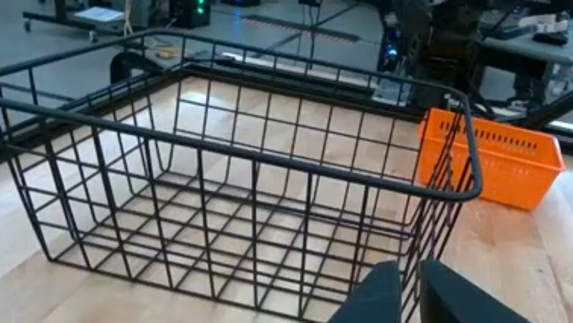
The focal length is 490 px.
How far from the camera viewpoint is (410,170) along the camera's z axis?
21.29 inches

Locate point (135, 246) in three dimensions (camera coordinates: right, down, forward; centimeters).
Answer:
(-10.6, 6.1, 36.6)

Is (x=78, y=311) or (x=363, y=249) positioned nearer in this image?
(x=78, y=311)

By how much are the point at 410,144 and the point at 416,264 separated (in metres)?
0.271

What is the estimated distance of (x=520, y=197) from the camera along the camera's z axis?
1.552ft

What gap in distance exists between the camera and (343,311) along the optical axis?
0.078 metres

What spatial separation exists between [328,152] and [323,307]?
0.866 ft

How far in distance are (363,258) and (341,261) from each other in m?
0.018

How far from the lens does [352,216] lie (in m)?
0.435

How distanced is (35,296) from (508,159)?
1.333 feet

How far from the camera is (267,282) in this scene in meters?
0.341

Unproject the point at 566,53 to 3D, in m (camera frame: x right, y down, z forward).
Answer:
(0.659, -0.257, 1.086)

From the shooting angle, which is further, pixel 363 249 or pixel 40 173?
pixel 40 173

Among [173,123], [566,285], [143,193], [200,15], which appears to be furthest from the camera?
[200,15]

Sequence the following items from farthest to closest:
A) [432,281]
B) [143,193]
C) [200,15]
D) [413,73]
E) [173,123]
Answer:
[200,15] > [413,73] > [173,123] > [143,193] > [432,281]

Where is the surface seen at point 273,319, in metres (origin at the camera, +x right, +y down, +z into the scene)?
(-0.007, 0.100, 0.309)

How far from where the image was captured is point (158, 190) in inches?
17.58

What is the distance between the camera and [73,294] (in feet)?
1.047

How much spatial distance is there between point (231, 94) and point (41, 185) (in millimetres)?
330

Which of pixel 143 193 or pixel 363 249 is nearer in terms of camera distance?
pixel 363 249

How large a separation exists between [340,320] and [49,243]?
0.337m

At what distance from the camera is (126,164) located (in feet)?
1.533

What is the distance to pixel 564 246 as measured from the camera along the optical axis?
42.3 cm
